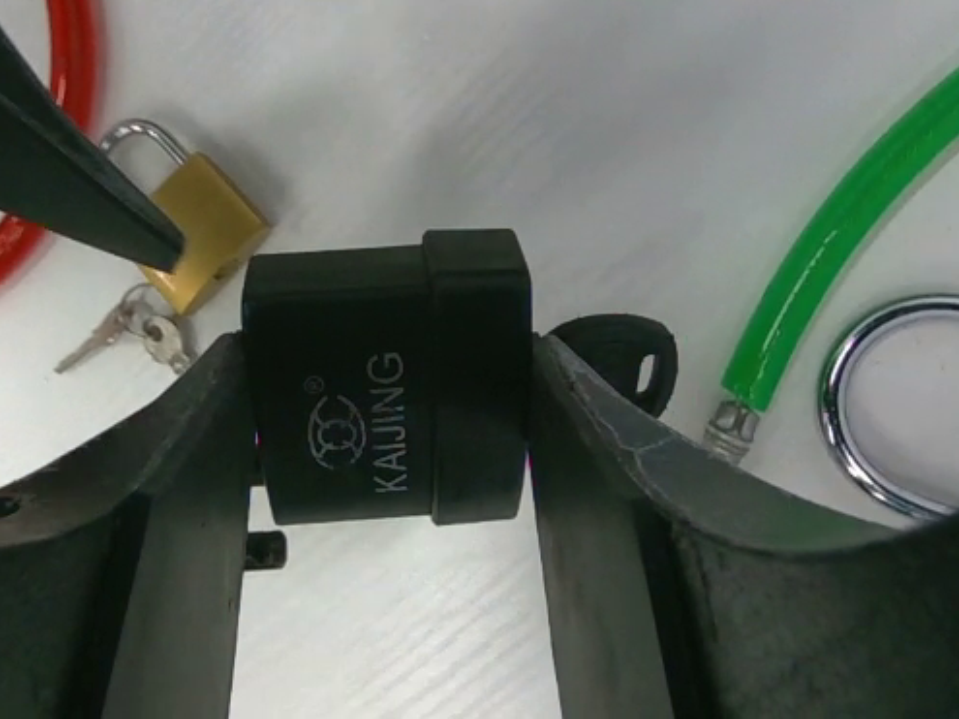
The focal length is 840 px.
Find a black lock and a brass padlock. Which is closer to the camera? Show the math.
Black lock: at (388, 340), depth ~ 13.7 cm
Brass padlock: at (223, 225), depth ~ 23.5 cm
Depths: 13.7 < 23.5
Closer: black lock
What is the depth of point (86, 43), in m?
0.255
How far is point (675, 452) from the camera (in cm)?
9.1
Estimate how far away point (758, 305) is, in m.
0.207
